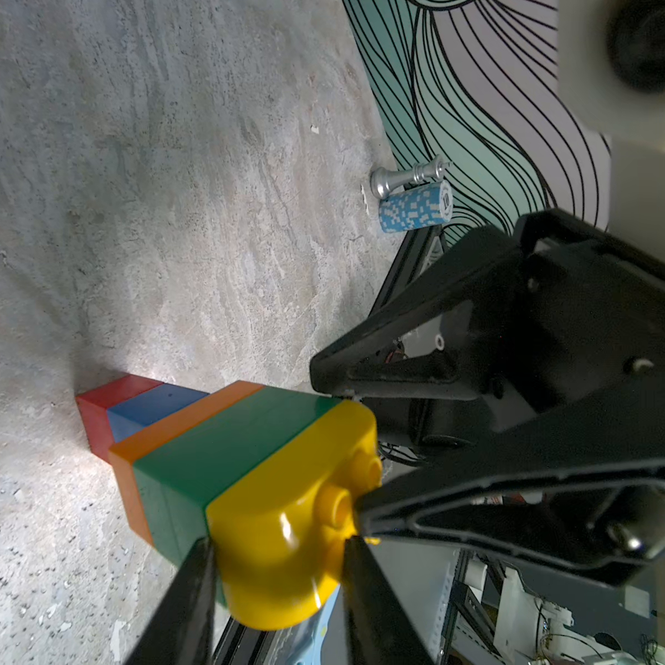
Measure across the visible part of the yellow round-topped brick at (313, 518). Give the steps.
Real size ≈ 5.2 cm
Edges: (223, 588), (381, 466)
Size in the image = √((381 - 223)² + (588 - 466)²) = 200 px
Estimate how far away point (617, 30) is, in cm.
7.6
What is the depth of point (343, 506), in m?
0.094
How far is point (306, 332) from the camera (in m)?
0.331
